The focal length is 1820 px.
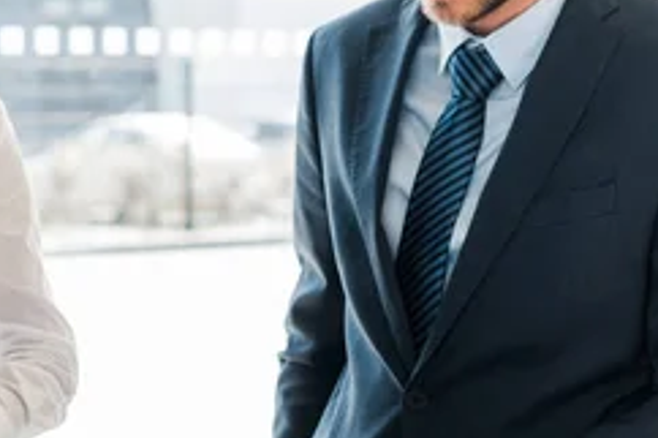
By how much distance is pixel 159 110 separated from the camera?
4160 mm

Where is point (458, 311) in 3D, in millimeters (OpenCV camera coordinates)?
(98, 70, 1406)

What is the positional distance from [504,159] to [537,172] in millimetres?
27

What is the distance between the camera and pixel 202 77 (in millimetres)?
4217

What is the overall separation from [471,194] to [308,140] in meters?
0.23

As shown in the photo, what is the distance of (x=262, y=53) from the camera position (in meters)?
4.33

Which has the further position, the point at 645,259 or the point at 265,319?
the point at 265,319

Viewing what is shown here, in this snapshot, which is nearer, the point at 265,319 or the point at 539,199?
the point at 539,199

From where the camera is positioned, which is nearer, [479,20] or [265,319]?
[479,20]

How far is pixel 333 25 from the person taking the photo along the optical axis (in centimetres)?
164

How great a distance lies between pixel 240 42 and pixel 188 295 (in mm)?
611

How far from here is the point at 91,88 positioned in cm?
402

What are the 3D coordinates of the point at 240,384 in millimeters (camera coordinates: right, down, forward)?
(-219, 410, 4509)

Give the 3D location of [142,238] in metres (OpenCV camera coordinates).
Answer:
(-0.43, 0.04, 4.18)

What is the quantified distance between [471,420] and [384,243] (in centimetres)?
16

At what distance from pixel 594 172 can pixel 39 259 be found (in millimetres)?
539

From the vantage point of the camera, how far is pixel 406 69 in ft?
5.11

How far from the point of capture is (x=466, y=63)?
1.50m

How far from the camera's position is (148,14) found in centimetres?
411

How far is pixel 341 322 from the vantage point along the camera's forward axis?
162 cm

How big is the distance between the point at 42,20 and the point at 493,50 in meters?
2.57
